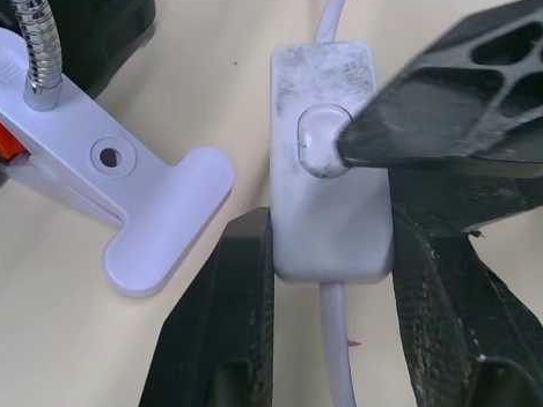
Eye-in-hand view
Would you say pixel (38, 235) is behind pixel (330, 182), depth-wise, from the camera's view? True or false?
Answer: True
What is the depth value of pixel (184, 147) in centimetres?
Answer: Around 22.0 centimetres.
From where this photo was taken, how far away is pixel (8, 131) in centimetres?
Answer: Estimated at 18.3 centimetres.
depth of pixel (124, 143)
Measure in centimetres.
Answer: Maybe 17.8 centimetres.
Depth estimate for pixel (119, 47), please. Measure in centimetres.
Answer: Somewhere near 23.6 centimetres.
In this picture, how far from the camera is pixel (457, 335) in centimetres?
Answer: About 6.0 centimetres.
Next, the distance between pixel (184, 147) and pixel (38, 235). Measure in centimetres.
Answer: Looks like 7.3 centimetres.
